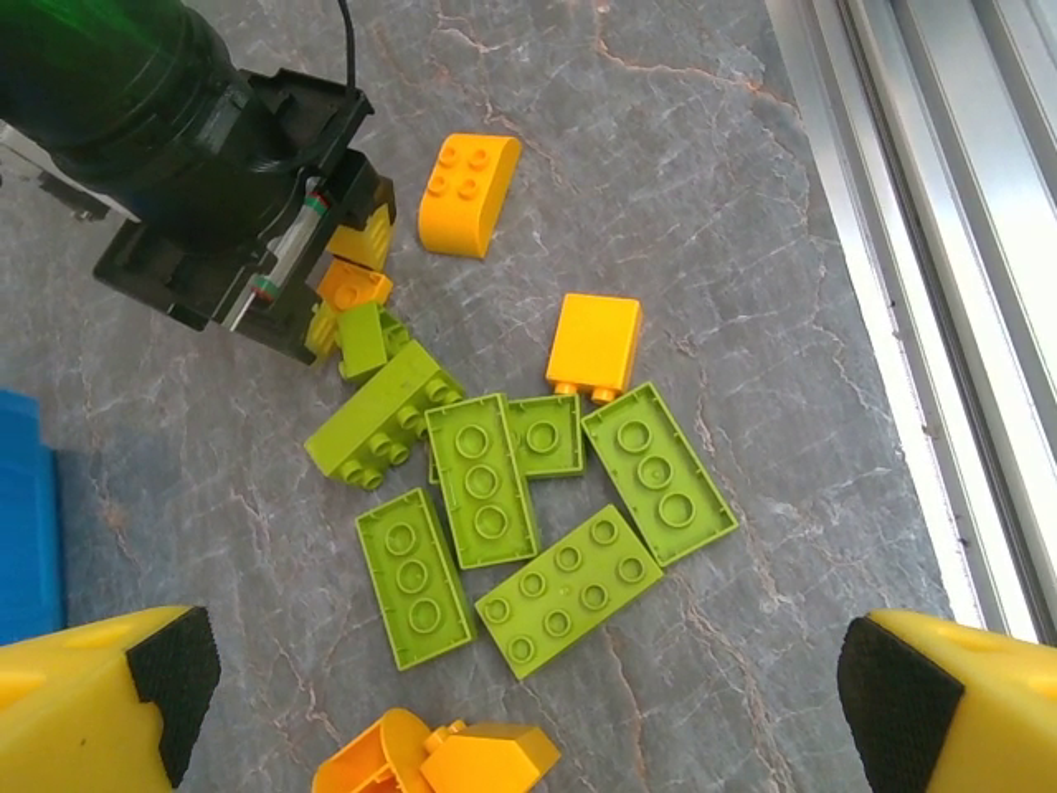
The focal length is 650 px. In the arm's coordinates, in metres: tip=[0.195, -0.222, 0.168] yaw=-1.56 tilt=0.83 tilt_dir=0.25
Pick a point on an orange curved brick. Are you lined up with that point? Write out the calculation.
Orange curved brick: pixel (468, 170)
Going straight down, the gripper lands at: (647, 633)
Offset right in the image ~ -0.065 m
Offset up in the image ~ 0.204 m
Image right, in the arm's axes = (cos(yaw), sin(yaw)) = (cos(-1.56), sin(-1.56)) = (0.011, -1.000)
Image up, in the arm's axes = (-sin(yaw), cos(yaw)) = (1.000, 0.011)
Move = offset right * image right + offset up * image up = -0.065 * (0.011, -1.000) + 0.204 * (1.000, 0.011) = (0.203, 0.067) m
New position = tip + move = (0.195, -0.222) + (0.203, 0.067) = (0.398, -0.155) m
Distance to move = sqrt(0.203**2 + 0.067**2) = 0.214 m
Lined up (within 0.02 m)? 0.214 >= 0.02, so no
